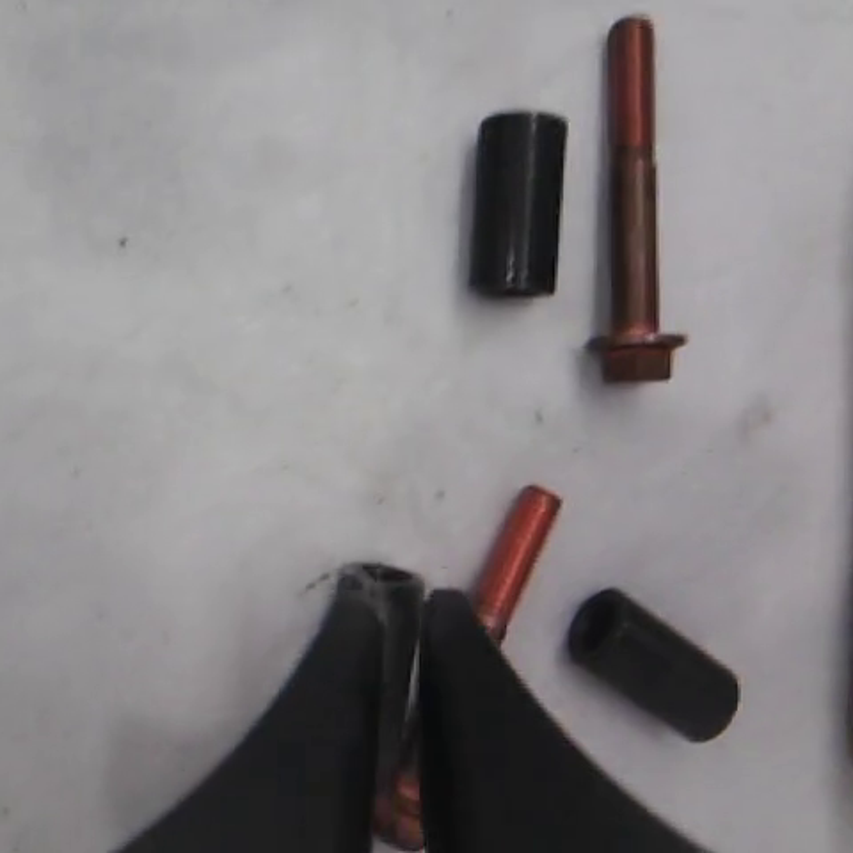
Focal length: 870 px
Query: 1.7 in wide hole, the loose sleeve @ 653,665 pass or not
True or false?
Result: True.
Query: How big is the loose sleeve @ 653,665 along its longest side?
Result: Approx. 1.6 in.
